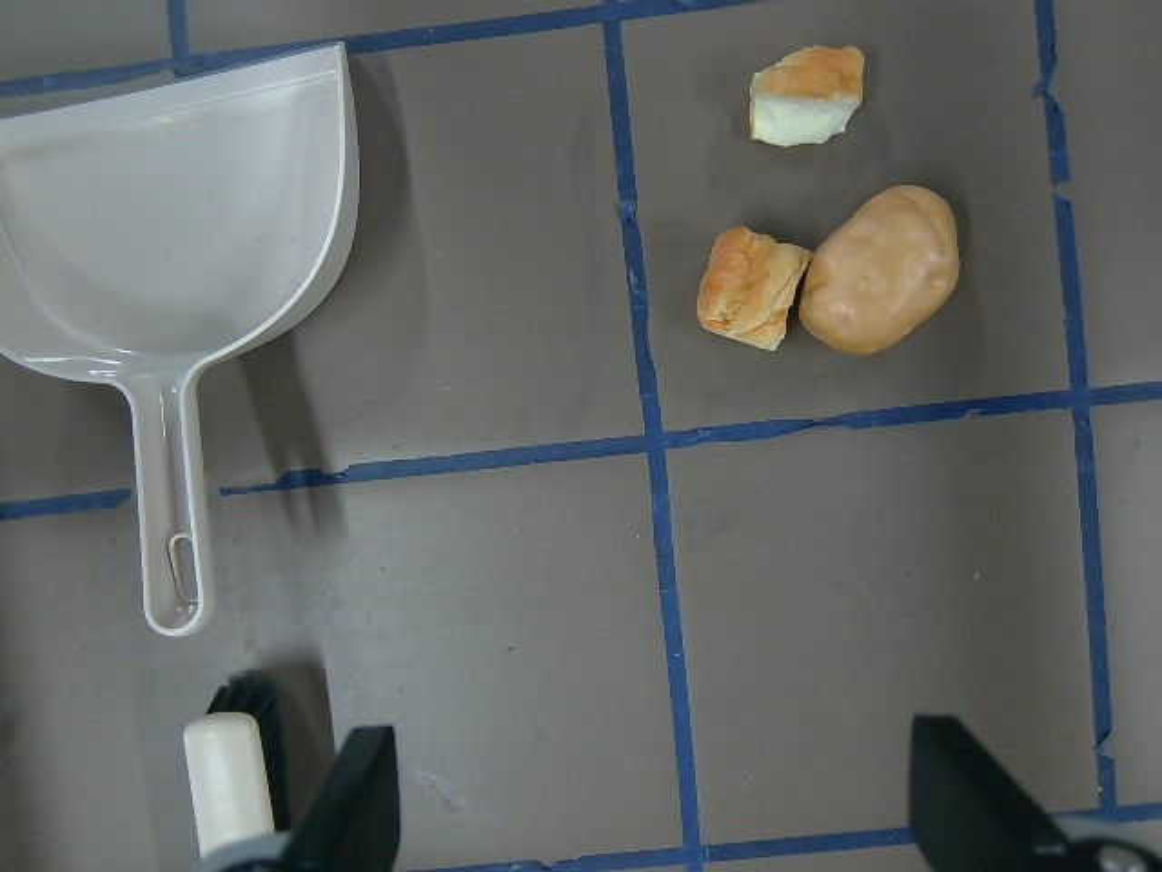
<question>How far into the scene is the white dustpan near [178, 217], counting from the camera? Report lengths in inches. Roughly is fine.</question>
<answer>19 in</answer>
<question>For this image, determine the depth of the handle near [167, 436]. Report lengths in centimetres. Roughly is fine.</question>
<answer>41 cm</answer>
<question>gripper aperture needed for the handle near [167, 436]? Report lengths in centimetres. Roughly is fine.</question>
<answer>3 cm</answer>
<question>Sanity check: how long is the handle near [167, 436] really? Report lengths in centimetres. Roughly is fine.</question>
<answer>13 cm</answer>
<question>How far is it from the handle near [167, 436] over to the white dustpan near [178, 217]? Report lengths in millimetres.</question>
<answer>140 mm</answer>
